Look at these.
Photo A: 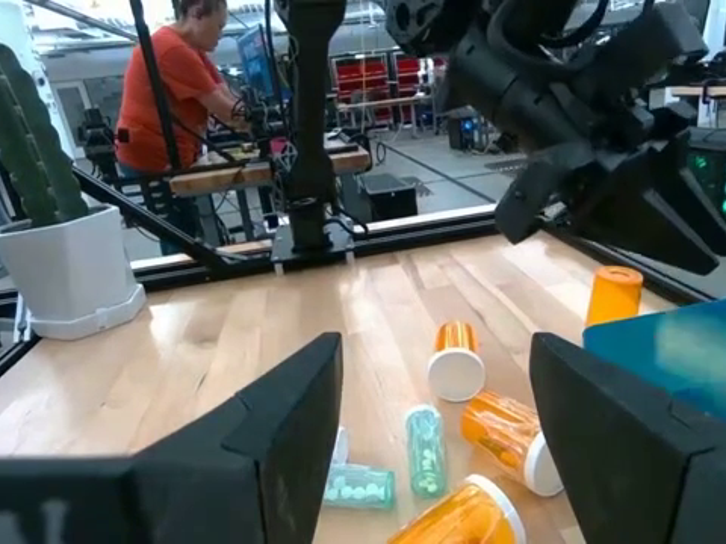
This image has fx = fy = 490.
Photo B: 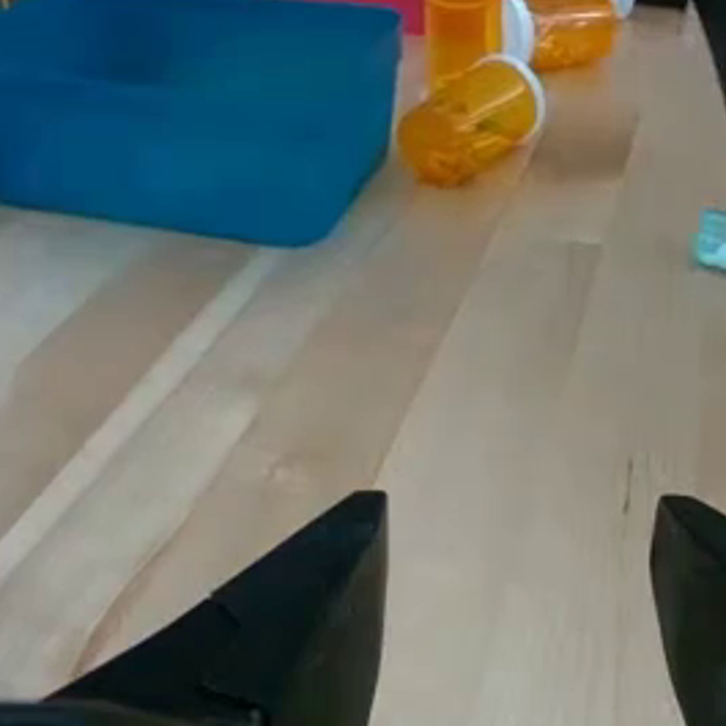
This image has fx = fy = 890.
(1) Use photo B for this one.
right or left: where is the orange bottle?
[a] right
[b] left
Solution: a
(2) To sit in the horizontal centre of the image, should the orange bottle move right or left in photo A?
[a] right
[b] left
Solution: b
